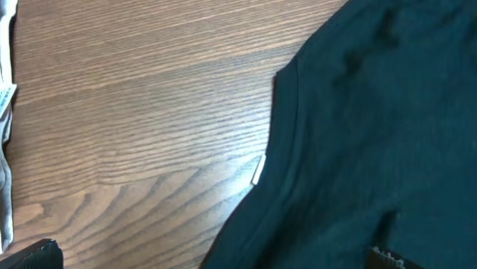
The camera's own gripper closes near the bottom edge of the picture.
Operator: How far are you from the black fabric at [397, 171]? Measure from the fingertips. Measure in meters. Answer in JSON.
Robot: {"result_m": 0.225}
